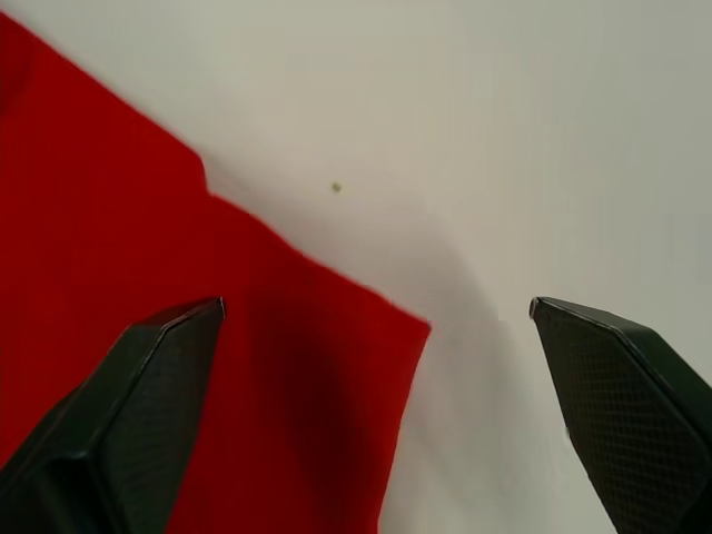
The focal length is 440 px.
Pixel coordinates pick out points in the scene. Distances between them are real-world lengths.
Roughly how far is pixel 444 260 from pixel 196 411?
74 millimetres

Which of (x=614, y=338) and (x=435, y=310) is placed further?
(x=435, y=310)

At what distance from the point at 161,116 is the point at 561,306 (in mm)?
121

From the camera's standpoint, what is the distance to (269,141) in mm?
130

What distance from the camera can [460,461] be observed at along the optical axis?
110 millimetres

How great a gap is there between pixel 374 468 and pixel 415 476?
0.01 metres

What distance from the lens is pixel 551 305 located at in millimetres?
93

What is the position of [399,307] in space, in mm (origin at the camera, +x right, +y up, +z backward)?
(12, -12, -117)

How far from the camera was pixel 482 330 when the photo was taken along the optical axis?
0.384ft

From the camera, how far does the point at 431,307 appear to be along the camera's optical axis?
0.387ft

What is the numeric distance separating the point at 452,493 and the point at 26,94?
0.548 feet

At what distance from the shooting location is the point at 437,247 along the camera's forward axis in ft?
0.40

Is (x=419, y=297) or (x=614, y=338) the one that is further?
(x=419, y=297)

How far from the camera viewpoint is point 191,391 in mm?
79

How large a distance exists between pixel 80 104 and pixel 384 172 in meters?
0.09

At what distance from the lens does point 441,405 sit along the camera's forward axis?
11.2 cm

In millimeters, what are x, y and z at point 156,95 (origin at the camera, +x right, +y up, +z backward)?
(-61, 51, -132)

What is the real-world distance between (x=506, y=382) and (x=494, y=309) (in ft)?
0.06

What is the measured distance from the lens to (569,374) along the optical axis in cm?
8.5

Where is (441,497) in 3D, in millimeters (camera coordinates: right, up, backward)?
(21, -59, -108)
